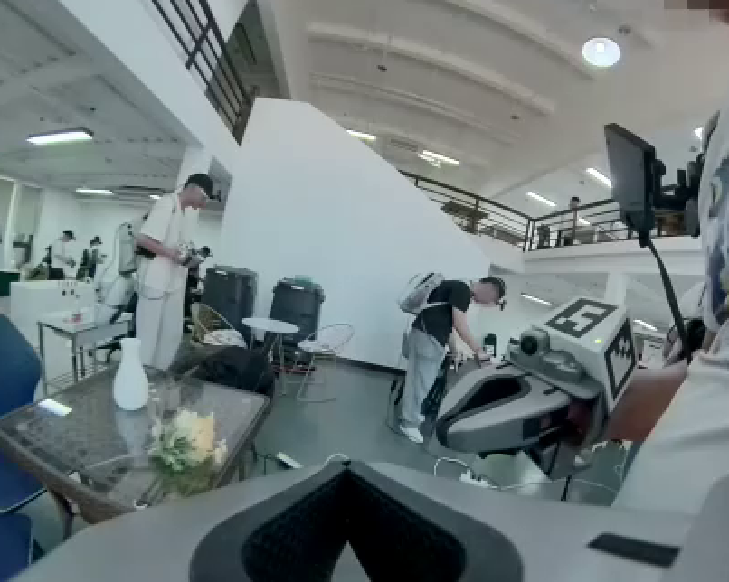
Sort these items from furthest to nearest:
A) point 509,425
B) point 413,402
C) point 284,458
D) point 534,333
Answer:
point 413,402 → point 284,458 → point 534,333 → point 509,425

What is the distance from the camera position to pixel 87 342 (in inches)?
58.11

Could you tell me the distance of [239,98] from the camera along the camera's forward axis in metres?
3.544

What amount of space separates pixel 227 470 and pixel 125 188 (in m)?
6.046

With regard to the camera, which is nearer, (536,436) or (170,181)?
(536,436)

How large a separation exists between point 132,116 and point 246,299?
2.572 meters

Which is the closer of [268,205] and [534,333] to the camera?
[534,333]

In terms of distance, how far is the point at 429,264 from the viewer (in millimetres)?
3924

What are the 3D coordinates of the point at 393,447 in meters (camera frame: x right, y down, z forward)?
(0.266, 1.307, 2.064)

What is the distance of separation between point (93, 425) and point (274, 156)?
3.909 m

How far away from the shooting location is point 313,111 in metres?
3.658

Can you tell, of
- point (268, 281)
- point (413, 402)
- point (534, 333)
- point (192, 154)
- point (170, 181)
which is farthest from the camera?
point (170, 181)

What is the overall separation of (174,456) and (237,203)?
3.747 metres

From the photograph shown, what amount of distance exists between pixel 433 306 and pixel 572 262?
3.816 metres

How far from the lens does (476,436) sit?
176 mm

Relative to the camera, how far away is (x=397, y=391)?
2991 millimetres

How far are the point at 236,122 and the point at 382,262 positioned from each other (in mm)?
3084

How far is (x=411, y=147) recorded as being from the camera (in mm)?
5932

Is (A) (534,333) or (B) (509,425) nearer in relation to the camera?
(B) (509,425)

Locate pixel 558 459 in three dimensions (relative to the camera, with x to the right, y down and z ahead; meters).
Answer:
(0.182, 0.147, 0.195)

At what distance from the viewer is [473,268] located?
403.9cm

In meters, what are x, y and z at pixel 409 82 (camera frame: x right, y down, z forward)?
(0.987, -4.320, 5.056)

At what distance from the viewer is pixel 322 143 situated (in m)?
3.685
